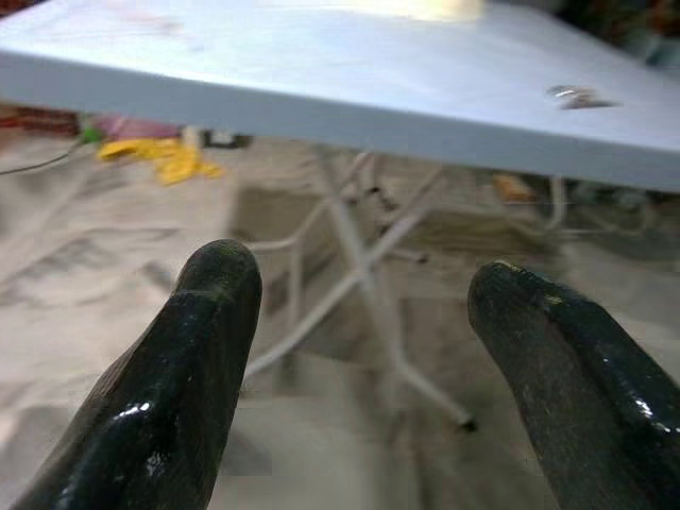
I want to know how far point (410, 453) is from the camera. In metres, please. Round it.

0.88 metres.

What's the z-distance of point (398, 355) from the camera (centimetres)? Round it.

That's 86 centimetres.

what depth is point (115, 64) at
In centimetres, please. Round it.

Point (115, 64) sits about 32 centimetres away.

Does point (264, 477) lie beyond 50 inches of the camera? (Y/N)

N

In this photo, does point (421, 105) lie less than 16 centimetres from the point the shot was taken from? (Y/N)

N

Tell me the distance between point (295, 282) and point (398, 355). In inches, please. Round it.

It's about 16 inches.

